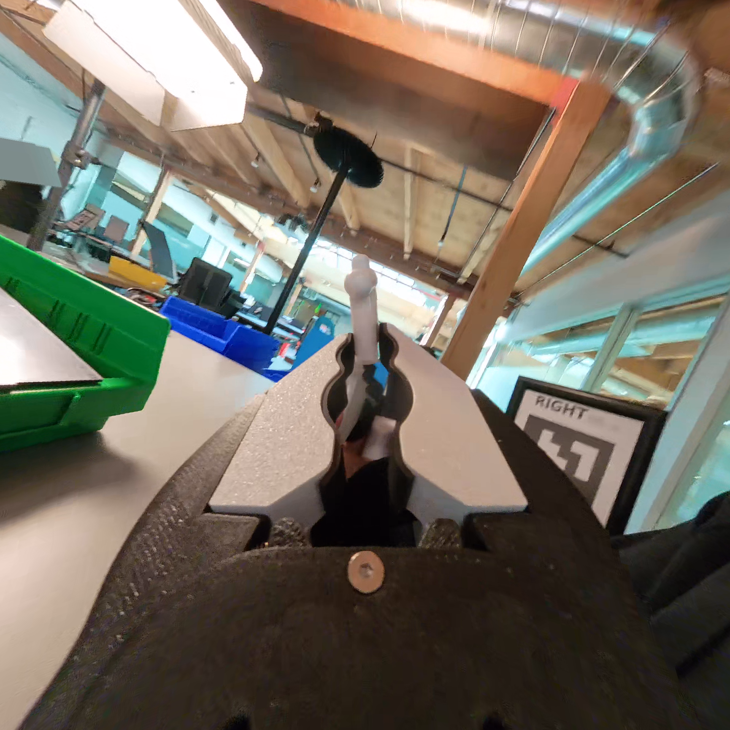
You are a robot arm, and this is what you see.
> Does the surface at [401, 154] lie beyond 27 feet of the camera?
no
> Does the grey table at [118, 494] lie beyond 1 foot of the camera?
no
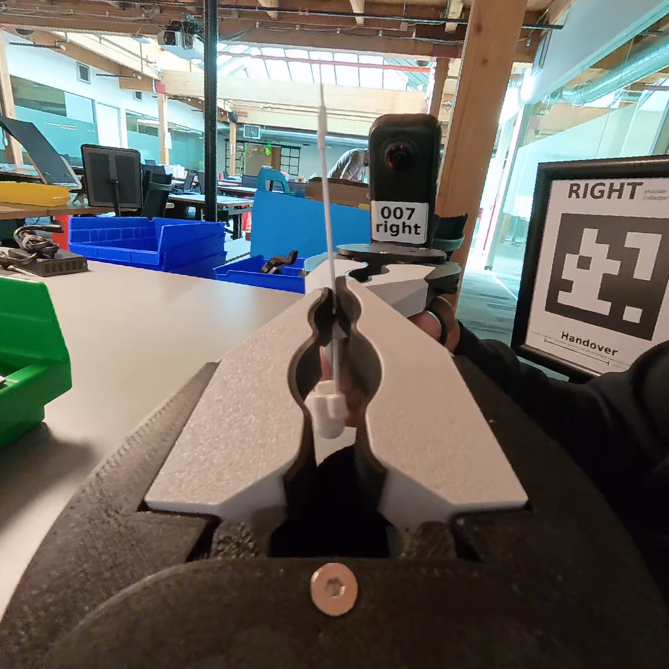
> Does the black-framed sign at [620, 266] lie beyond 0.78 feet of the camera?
yes
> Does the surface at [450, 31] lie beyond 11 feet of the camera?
yes
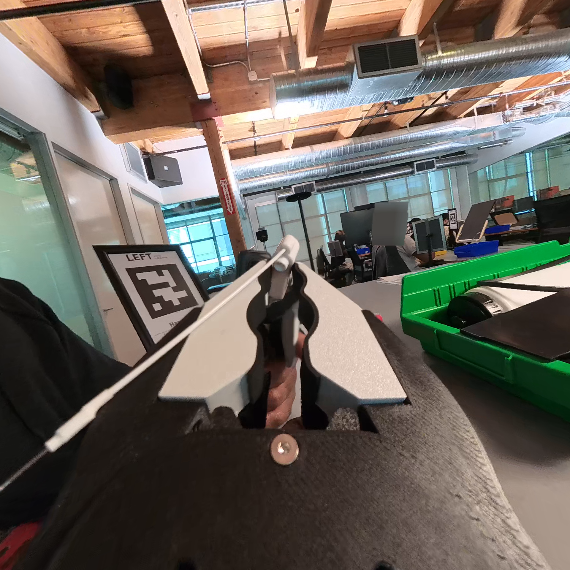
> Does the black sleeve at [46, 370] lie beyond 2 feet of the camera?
no
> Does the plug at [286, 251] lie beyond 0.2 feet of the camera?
yes
